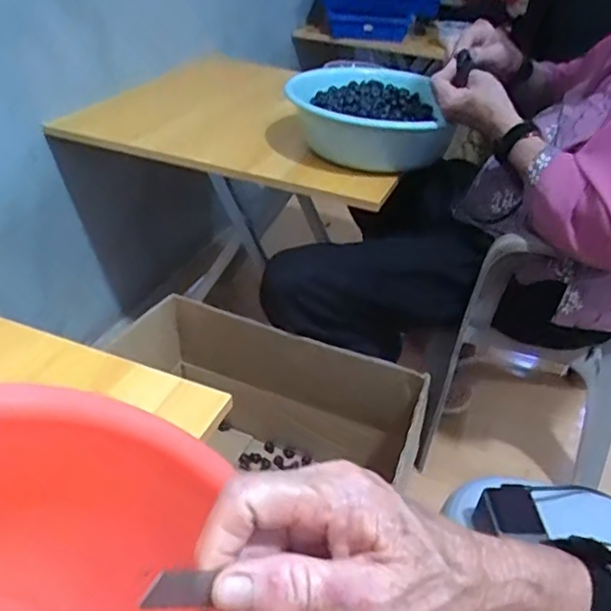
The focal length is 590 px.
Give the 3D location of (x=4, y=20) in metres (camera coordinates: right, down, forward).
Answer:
(-0.461, -0.437, 0.907)

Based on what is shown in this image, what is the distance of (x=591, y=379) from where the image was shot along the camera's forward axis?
3.144 ft

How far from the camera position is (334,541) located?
0.235m

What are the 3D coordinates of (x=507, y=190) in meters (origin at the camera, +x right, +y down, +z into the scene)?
(0.299, -0.170, 0.874)

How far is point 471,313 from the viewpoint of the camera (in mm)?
885

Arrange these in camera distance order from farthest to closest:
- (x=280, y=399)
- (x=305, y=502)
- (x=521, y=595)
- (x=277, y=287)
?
(x=280, y=399) → (x=277, y=287) → (x=521, y=595) → (x=305, y=502)

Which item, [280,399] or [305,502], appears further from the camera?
[280,399]

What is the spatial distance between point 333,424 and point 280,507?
796 mm

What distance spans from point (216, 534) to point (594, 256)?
2.144 ft

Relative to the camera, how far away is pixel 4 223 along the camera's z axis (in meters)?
0.970

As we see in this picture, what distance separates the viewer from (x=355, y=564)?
0.226m

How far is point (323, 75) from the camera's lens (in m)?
1.048

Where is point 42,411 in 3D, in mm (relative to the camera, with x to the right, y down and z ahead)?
(-118, 47, 265)

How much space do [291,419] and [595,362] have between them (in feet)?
1.650

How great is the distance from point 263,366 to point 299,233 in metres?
0.495

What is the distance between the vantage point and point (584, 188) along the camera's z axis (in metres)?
0.687

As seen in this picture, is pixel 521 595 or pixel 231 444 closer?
pixel 521 595

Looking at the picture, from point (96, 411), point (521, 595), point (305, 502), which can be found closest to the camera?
point (305, 502)

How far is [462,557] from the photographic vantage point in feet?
0.797

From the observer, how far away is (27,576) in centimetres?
32.0

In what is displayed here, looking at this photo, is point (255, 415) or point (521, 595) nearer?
point (521, 595)

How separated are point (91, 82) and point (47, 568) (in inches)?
36.68

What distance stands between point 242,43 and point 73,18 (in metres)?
0.552
